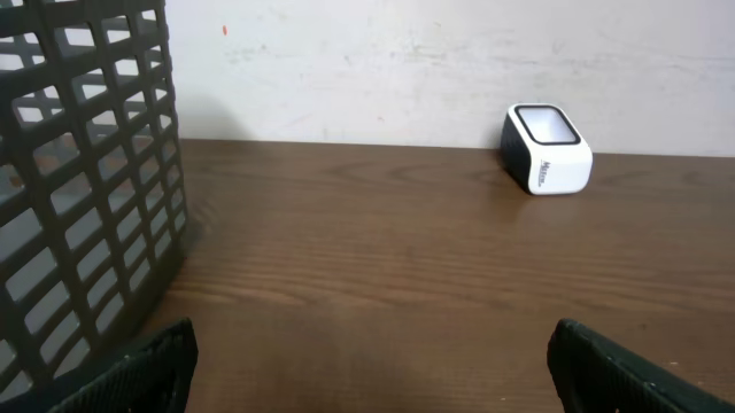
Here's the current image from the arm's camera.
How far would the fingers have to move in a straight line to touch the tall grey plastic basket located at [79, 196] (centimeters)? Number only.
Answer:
18.4
